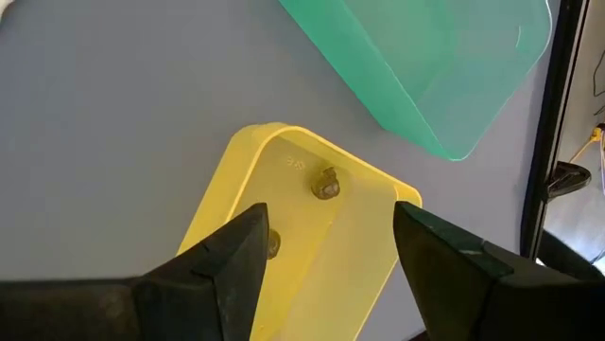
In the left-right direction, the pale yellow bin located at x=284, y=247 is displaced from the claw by 0.024 meters left.
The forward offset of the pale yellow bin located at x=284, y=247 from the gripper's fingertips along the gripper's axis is 0.109 meters.
